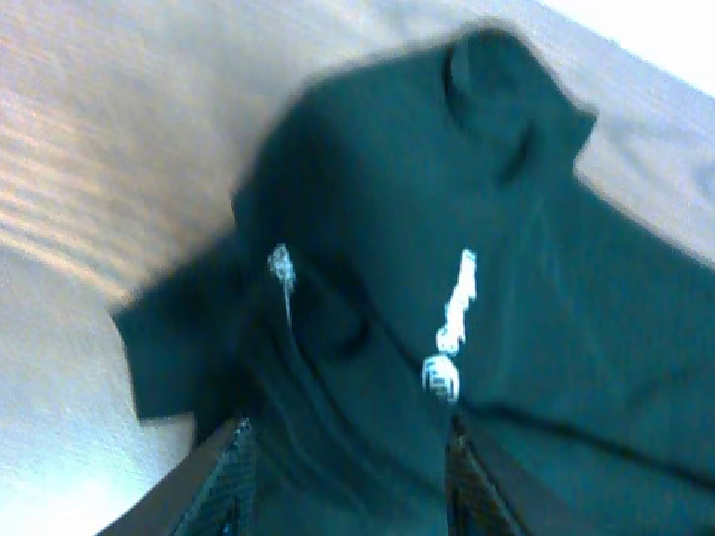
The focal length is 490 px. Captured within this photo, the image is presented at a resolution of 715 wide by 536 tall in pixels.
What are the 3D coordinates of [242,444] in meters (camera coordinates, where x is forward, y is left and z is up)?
(0.085, 0.021, -0.031)

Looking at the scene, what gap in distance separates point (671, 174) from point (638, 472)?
23.6 centimetres

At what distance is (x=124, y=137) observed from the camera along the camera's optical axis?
0.834 ft

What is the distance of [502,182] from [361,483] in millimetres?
212

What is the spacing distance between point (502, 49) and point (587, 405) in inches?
10.31

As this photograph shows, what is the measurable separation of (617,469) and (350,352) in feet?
0.612

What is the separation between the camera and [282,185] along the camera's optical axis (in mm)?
276

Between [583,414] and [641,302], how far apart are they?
0.100 m

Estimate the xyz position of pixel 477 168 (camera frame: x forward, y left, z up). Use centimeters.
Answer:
(32.8, -8.0, 6.7)

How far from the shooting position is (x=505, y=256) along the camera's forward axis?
1.039 feet

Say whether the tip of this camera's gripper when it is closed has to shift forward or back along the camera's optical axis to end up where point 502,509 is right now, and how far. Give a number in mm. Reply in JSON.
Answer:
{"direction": "back", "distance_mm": 32}

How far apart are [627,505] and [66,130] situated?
0.387 metres

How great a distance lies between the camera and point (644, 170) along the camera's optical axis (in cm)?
38.8

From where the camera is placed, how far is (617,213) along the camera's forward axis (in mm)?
365

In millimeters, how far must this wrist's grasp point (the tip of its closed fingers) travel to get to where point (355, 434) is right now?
165

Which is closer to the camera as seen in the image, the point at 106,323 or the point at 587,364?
the point at 106,323

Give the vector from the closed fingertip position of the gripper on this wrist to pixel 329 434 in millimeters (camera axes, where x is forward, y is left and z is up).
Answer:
(152, 10, -51)

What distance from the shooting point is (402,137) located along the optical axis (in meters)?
0.314

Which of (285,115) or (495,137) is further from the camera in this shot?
(495,137)

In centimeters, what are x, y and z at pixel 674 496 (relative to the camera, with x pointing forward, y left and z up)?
(31.1, -20.0, -14.5)

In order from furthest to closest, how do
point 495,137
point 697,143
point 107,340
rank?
point 697,143, point 495,137, point 107,340

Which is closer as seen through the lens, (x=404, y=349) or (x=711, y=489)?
(x=404, y=349)

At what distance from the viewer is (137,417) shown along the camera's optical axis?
8.66 inches

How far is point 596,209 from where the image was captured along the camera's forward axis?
14.08 inches

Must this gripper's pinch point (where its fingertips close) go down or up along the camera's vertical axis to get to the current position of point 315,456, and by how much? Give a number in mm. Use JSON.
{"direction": "down", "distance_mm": 61}

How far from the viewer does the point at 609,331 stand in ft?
1.084

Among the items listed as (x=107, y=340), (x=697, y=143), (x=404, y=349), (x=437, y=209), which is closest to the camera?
(x=107, y=340)
